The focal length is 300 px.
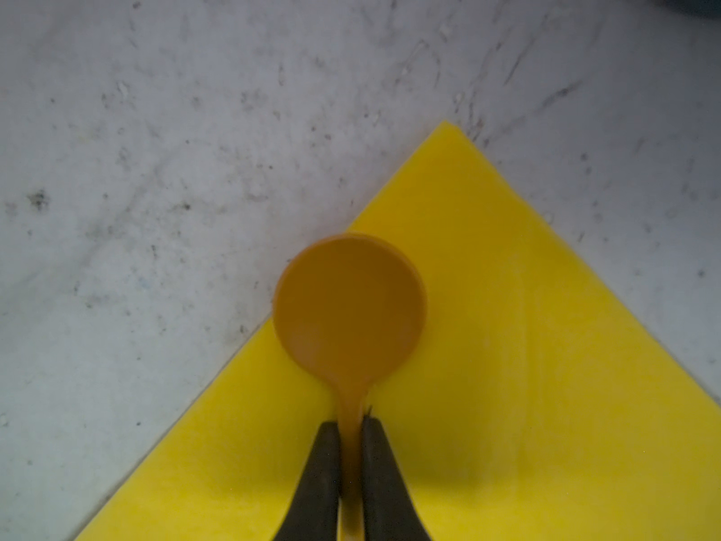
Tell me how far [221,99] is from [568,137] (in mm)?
101

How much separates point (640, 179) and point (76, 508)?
20.6 centimetres

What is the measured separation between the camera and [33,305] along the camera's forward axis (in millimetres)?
95

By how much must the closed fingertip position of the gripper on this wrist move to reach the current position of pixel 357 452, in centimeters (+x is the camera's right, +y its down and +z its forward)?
(0.4, 0.2, -0.5)

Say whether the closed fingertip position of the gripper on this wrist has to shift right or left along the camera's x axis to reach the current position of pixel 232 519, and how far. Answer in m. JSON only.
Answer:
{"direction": "left", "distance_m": 0.037}

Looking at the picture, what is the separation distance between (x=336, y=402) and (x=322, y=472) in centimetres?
2.1

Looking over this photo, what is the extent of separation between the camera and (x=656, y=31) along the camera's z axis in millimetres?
85

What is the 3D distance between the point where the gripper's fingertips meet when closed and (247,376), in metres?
0.035

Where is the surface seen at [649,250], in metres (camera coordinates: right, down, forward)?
(0.083, -0.006, 0.092)

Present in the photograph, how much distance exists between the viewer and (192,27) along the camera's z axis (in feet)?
0.277

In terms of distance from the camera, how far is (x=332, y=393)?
0.096 m

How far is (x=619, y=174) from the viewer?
0.090 meters

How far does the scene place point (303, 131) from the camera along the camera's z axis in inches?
3.47

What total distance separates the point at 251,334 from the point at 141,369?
0.128ft

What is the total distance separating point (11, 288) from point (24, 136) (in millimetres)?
46

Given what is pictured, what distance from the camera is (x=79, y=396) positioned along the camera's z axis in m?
0.098

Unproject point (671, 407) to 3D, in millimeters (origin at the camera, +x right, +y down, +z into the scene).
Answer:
(93, 38, 96)

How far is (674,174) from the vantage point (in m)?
0.090

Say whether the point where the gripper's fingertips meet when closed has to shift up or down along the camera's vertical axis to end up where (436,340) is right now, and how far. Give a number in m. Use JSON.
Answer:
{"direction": "up", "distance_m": 0.028}

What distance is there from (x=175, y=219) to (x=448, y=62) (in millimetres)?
91

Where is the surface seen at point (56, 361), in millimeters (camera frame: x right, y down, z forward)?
(-101, 28, 97)

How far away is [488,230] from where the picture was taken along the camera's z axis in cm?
9.0
